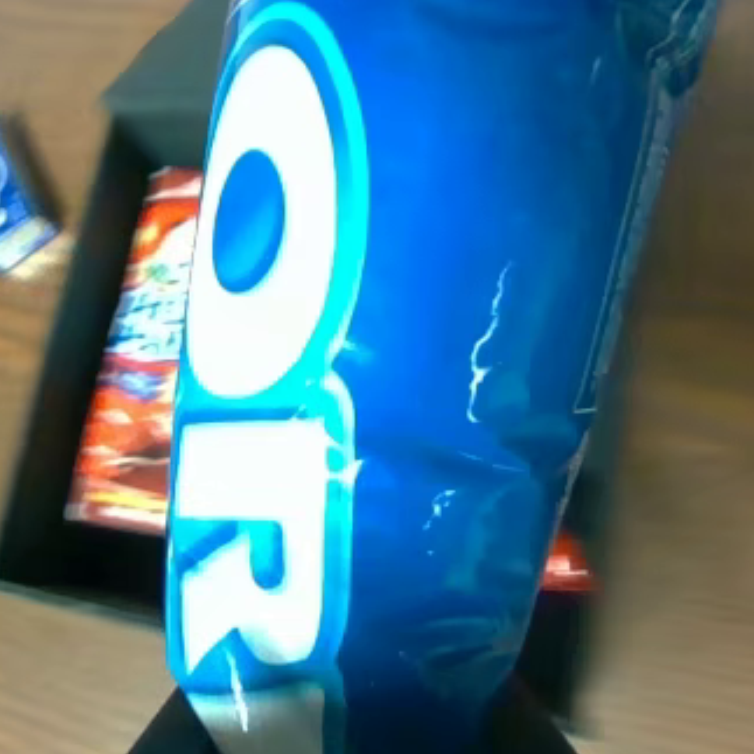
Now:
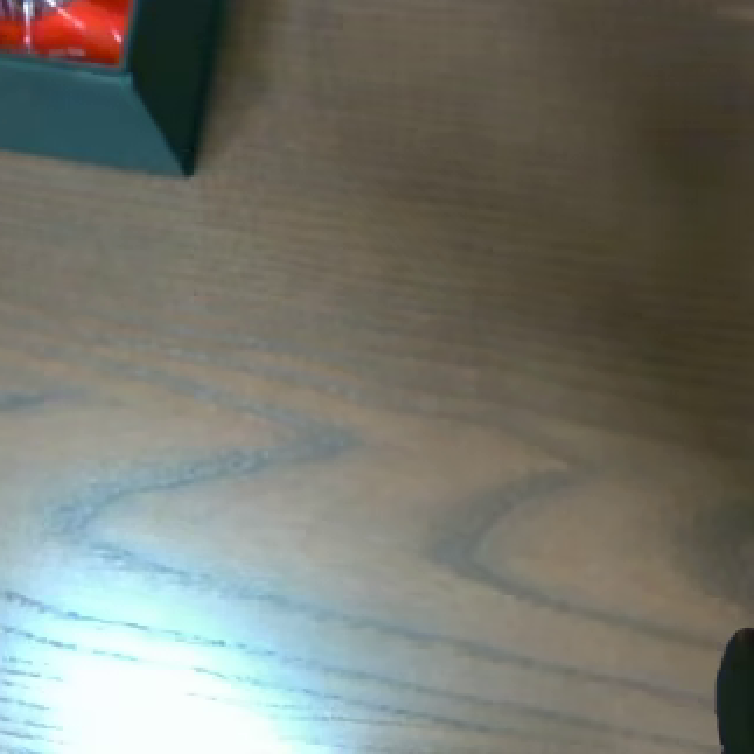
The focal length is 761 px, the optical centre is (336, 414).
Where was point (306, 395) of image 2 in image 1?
out of view
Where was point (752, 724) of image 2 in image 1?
on the gripper
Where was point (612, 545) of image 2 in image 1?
out of view
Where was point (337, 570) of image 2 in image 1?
out of view
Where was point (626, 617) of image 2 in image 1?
out of view
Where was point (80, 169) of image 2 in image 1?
hidden
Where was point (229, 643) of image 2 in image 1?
out of view
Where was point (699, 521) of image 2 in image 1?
out of view
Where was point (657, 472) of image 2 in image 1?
out of view
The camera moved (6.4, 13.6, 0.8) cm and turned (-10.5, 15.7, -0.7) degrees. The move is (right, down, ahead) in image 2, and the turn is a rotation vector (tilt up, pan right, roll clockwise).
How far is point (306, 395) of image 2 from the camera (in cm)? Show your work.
Match in image 1: out of view, so can't triangulate
Depth ≈ 27.7 cm
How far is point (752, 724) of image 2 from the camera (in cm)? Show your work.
Match in image 1: it moves with the camera, so can't triangulate
Depth ≈ 8.7 cm
